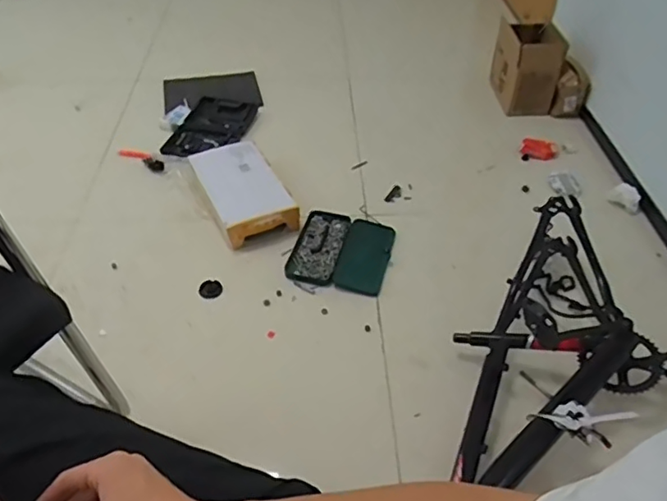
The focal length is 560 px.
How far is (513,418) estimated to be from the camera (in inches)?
47.89

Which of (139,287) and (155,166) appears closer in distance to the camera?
(139,287)

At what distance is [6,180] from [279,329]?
101.2 cm

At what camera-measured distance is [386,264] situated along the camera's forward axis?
142.7 centimetres

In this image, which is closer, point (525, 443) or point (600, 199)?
point (525, 443)

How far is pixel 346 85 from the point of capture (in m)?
2.069

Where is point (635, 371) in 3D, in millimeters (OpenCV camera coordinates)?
(595, 239, 1101)

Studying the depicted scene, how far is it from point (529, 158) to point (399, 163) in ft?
1.347

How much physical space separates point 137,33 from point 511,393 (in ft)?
6.660

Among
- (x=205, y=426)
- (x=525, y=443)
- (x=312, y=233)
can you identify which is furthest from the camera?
(x=312, y=233)

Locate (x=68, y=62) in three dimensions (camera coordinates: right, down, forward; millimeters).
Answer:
(-1021, -726, 2195)

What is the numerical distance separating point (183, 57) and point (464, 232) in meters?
1.339

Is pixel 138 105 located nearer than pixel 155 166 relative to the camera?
No

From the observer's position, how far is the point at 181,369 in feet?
4.047

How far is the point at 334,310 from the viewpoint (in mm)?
1320

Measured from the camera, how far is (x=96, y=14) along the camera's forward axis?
254.0 centimetres

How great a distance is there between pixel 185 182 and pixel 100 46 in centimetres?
102.8

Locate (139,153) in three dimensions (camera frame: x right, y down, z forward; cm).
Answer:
(-58.1, -28.8, 169.5)

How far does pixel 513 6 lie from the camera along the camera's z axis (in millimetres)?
2381

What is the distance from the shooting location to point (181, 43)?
2.284 meters

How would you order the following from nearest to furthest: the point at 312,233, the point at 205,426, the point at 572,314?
the point at 205,426, the point at 572,314, the point at 312,233

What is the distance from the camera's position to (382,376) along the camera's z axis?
47.90 inches

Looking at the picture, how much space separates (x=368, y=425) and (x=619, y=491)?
90.2cm
